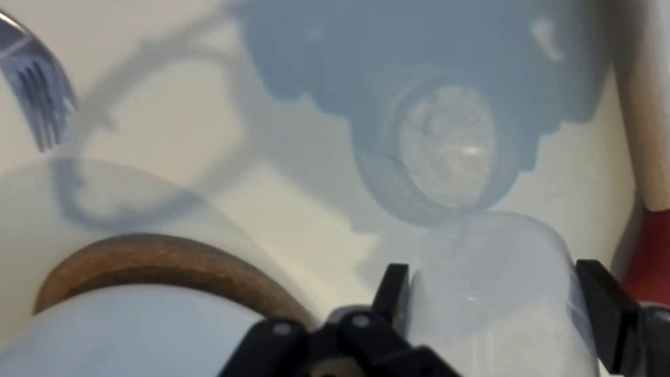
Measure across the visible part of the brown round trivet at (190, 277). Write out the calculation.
True span ≈ 12.7 cm
Edges: (51, 271), (276, 282)
Span in the image = √((276 − 51)² + (282 − 271)²) = 225 px
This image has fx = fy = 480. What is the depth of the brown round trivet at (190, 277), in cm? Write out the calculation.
Distance = focal length × true span ÷ span in the image = 480 × 12.7 ÷ 225 = 27.1 cm
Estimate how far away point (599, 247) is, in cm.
23.8
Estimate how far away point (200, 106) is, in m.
0.22
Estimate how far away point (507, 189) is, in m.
0.23
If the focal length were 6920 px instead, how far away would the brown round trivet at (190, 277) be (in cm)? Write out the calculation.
Distance = focal length × true span ÷ span in the image = 6920 × 12.7 ÷ 225 = 390.6 cm
